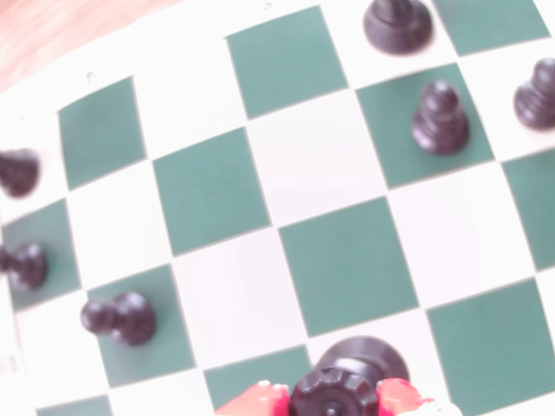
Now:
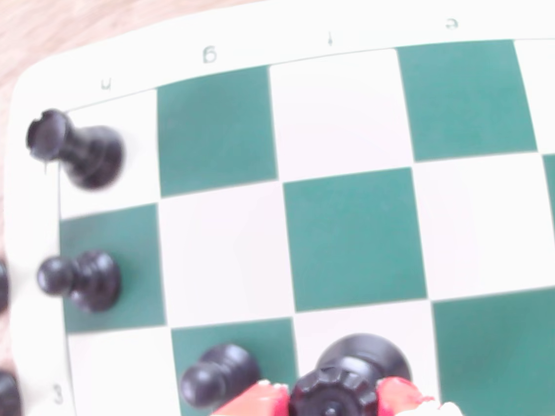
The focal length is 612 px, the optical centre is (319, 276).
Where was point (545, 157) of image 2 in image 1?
[357, 91]
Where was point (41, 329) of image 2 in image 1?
out of view
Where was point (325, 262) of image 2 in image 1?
[188, 213]
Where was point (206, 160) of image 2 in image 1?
[96, 156]
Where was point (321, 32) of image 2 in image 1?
[170, 40]
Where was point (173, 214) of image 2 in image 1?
[78, 202]
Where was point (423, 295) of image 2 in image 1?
[267, 224]
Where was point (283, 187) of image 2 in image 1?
[152, 163]
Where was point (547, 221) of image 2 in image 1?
[365, 142]
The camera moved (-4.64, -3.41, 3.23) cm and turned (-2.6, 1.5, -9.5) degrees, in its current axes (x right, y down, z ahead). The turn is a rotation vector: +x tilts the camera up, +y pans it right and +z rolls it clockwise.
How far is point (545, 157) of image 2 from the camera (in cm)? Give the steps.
In image 1: (357, 91)
Lens distortion: too large to triangulate
Depth ≈ 16.0 cm
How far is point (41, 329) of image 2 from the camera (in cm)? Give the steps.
In image 1: out of view, so can't triangulate
Depth ≈ 17.9 cm
